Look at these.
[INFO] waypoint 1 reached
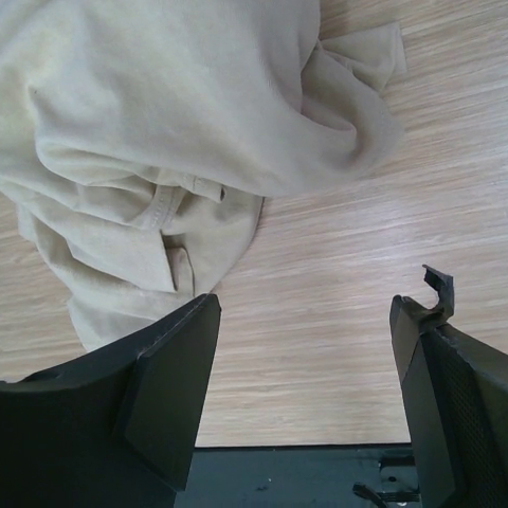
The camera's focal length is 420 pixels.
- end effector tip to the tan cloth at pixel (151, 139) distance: 12.1 cm
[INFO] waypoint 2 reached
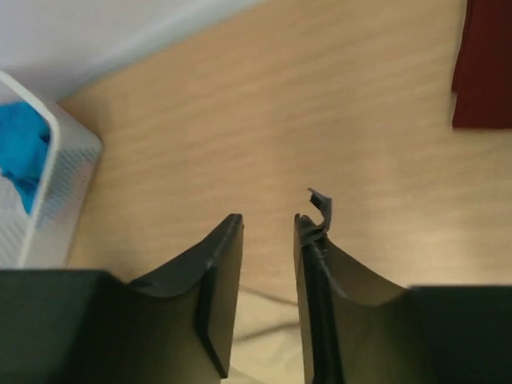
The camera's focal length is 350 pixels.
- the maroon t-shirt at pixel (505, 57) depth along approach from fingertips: 18.5 cm
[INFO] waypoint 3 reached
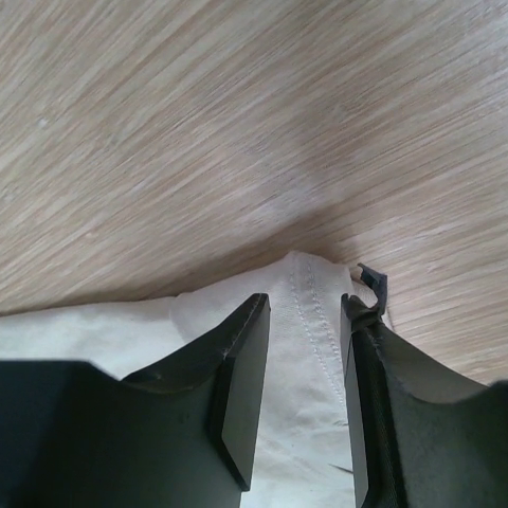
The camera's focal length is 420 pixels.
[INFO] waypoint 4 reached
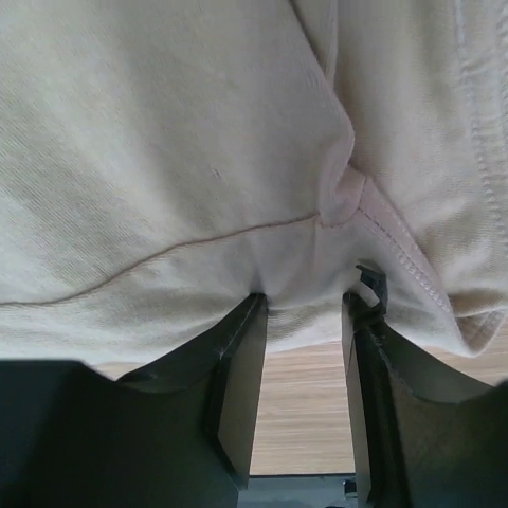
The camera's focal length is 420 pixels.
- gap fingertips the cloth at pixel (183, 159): 6.7 cm
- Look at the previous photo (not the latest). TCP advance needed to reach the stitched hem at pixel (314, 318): 0.8 cm
